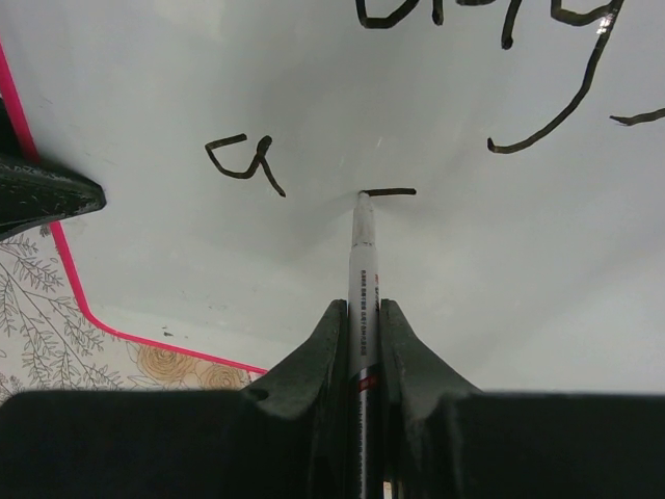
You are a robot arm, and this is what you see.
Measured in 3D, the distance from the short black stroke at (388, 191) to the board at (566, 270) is 9 cm.
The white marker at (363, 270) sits 15 cm from the camera.
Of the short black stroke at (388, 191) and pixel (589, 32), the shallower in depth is pixel (589, 32).
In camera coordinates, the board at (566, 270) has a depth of 19 cm.
